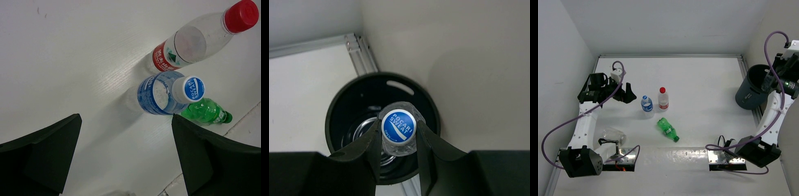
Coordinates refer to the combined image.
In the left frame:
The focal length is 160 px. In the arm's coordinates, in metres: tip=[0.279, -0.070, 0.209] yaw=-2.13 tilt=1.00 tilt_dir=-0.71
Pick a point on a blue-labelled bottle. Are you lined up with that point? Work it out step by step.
Blue-labelled bottle: pixel (160, 94)
Where the gripper would land if it went straight down: (107, 117)
Gap right in the image ≈ 0.054 m
Gap up in the image ≈ 0.028 m
Image right, in the arm's axes = (cos(yaw), sin(yaw)) = (cos(-2.13), sin(-2.13)) = (-0.531, -0.848)
Image up, in the arm's axes = (-sin(yaw), cos(yaw)) = (0.848, -0.531)
Move = gap right × image right + gap up × image up = 0.054 × (-0.531, -0.848) + 0.028 × (0.848, -0.531) = (-0.005, -0.061) m
New position = tip + move = (0.279, -0.070) + (-0.005, -0.061) = (0.274, -0.131) m
Distance to move = √((-0.005)² + (-0.061)²) = 0.061 m
Lined up (within 0.02 m)? 0.061 ≥ 0.02, so no
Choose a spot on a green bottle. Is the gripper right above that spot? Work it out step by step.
Green bottle: pixel (204, 111)
Where the gripper would land if it went straight down: (107, 117)
Gap right in the image ≈ 0.204 m
Gap up in the image ≈ 0.010 m
Image right, in the arm's axes = (cos(yaw), sin(yaw)) = (cos(-2.13), sin(-2.13)) = (-0.531, -0.848)
Image up, in the arm's axes = (-sin(yaw), cos(yaw)) = (0.848, -0.531)
Move = gap right × image right + gap up × image up = 0.204 × (-0.531, -0.848) + 0.010 × (0.848, -0.531) = (-0.100, -0.178) m
New position = tip + move = (0.279, -0.070) + (-0.100, -0.178) = (0.179, -0.248) m
Distance to move = √((-0.100)² + (-0.178)²) = 0.204 m
Lined up (within 0.02 m)? 0.204 ≥ 0.02, so no
